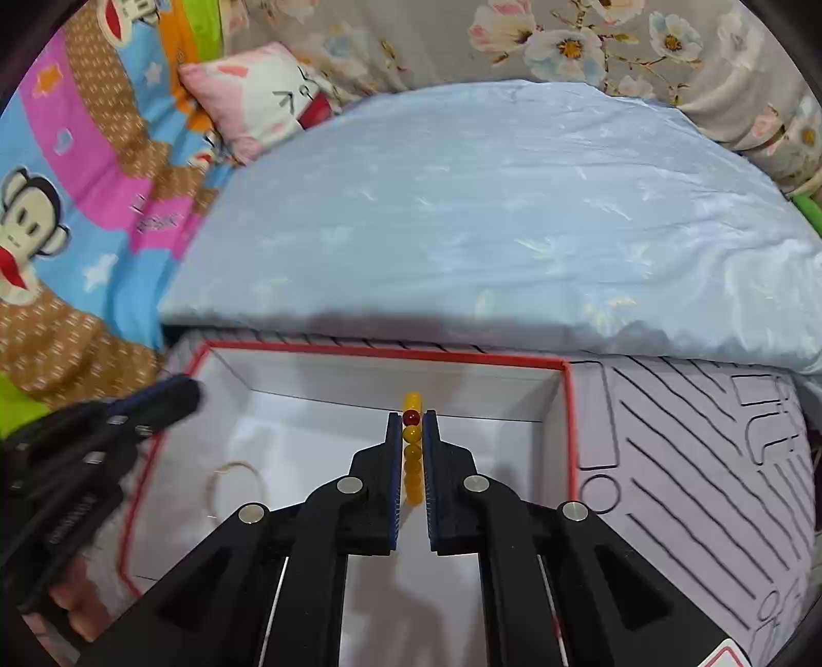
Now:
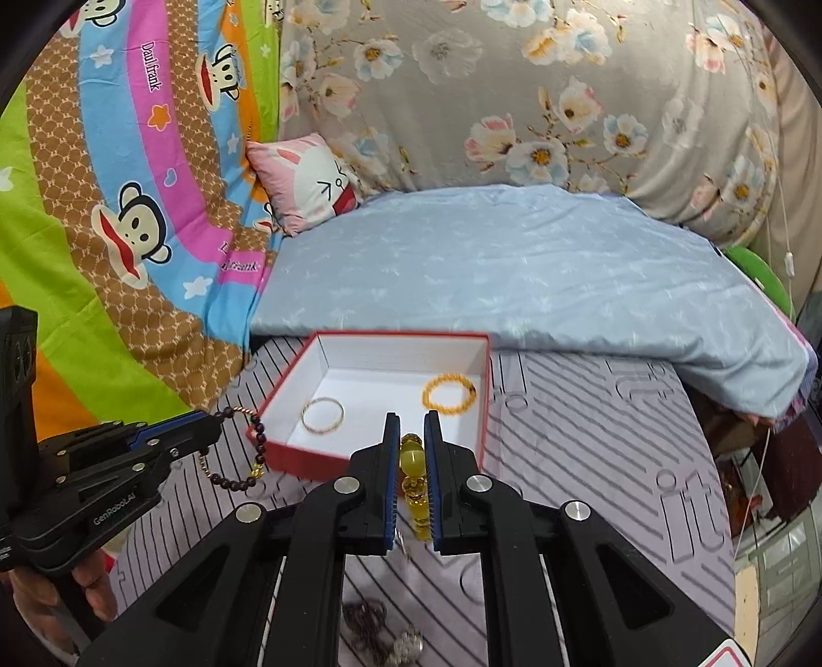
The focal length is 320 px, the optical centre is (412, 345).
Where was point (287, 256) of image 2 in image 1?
[231, 194]
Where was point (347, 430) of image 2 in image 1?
hidden
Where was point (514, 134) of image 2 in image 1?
[533, 20]
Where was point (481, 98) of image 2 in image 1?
out of view
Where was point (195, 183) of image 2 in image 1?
[100, 135]
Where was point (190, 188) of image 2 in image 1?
[94, 142]
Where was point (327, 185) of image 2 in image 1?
[287, 95]
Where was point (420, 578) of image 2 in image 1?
out of view
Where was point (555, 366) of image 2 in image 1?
[662, 390]
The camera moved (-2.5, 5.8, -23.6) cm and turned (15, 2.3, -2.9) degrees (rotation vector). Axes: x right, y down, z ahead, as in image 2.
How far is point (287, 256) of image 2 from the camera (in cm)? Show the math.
Match in image 1: (231, 194)
Lens distortion: too large to triangulate
Depth ≈ 75.1 cm
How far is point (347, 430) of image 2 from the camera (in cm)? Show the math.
Match in image 1: hidden, so can't triangulate
Depth ≈ 35.7 cm
